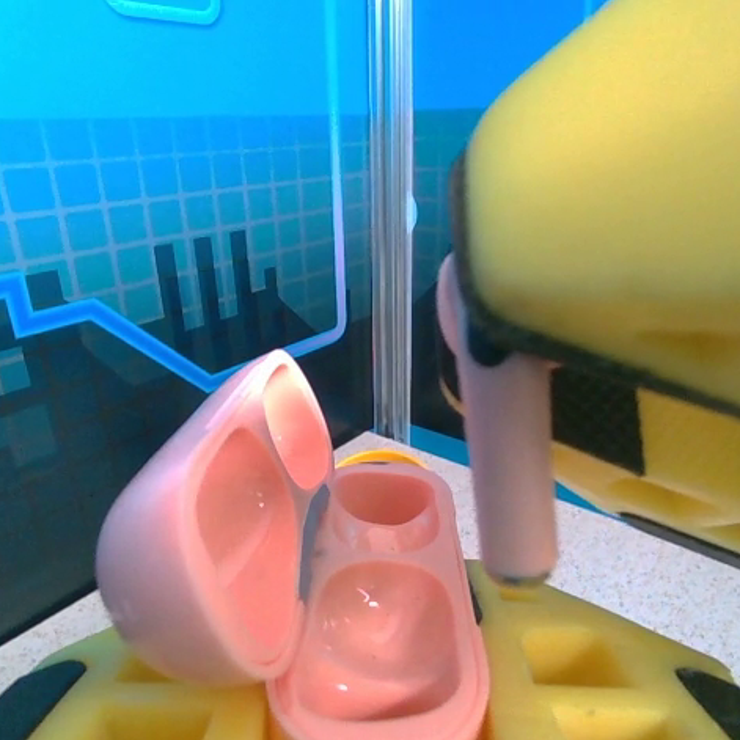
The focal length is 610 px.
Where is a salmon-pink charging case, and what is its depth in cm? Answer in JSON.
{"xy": [255, 564], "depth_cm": 6.5}
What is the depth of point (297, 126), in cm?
64.1
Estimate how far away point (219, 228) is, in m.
0.594
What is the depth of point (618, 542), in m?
0.605
